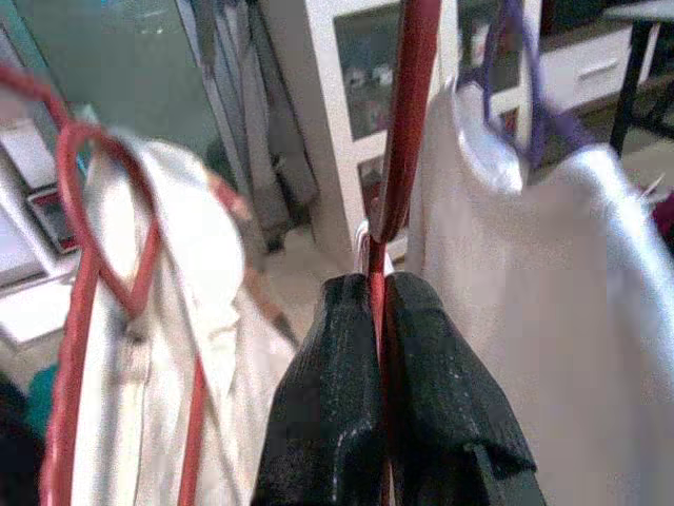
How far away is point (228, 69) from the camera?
1.173m

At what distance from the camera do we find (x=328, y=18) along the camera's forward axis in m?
0.907

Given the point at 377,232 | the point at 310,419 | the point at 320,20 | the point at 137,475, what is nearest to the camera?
the point at 310,419

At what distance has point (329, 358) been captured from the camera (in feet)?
0.215

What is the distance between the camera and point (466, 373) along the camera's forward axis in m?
0.065

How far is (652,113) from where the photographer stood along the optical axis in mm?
898

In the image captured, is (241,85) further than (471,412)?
Yes

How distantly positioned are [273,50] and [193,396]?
1.086 m

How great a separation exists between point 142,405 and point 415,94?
214mm

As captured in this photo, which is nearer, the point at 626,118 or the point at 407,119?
the point at 407,119

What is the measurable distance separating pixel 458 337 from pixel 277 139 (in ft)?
3.916

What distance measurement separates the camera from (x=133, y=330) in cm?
22.3

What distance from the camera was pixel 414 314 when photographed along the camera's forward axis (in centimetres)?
7.5

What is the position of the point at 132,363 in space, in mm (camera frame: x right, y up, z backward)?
(-108, -56, -220)

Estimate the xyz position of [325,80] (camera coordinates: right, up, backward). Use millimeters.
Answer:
(-36, 391, -968)

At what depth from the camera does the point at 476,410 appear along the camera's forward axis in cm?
6.0

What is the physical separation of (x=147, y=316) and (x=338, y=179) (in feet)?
2.928
